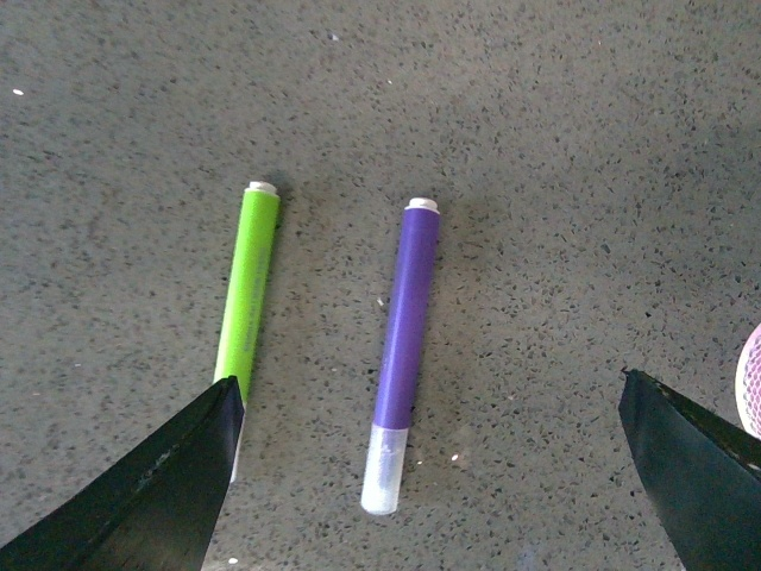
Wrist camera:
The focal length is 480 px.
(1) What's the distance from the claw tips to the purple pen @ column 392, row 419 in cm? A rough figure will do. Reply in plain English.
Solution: The Euclidean distance from the gripper fingertips to the purple pen is 9 cm.
